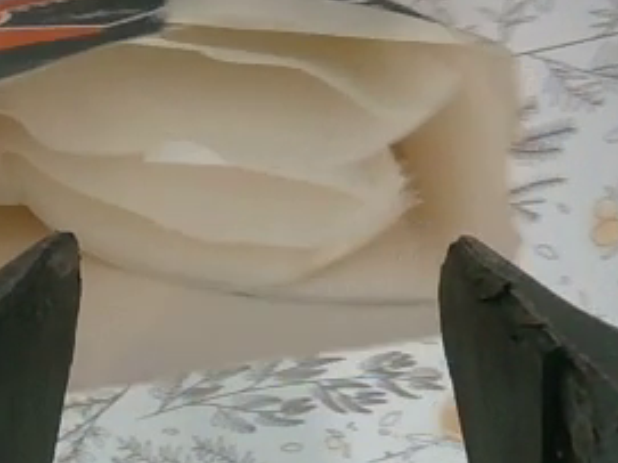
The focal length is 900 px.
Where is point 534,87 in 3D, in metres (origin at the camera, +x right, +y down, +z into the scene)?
(0.078, -0.050, 0.311)

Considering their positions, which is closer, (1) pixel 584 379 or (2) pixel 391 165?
(1) pixel 584 379

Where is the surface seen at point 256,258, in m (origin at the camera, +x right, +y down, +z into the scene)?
(-0.012, 0.006, 0.198)

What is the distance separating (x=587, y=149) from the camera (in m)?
0.32

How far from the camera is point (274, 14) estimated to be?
0.517 feet

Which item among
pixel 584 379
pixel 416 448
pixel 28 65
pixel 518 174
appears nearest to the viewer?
pixel 584 379

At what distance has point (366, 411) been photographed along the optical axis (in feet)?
1.16

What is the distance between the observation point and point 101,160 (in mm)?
192

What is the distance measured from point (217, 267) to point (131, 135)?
3.6 centimetres

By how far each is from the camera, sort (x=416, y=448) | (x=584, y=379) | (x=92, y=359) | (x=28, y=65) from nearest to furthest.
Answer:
(x=584, y=379), (x=28, y=65), (x=92, y=359), (x=416, y=448)

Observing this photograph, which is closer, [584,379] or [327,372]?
[584,379]

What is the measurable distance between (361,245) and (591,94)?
6.07 inches

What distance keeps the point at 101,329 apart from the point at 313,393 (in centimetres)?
16.6

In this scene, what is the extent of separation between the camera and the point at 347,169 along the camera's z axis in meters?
0.19

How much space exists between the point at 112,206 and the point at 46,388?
7.5cm

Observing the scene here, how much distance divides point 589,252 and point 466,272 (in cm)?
22.1

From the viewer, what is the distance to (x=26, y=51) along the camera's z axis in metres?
0.17

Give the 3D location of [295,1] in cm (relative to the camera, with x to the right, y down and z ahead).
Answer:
(-0.3, -4.2, 16.1)

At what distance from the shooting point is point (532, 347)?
0.10 meters

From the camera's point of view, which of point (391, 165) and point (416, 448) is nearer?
point (391, 165)

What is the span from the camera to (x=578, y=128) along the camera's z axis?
1.048ft

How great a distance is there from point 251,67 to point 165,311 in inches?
2.22

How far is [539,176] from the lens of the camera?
0.32m
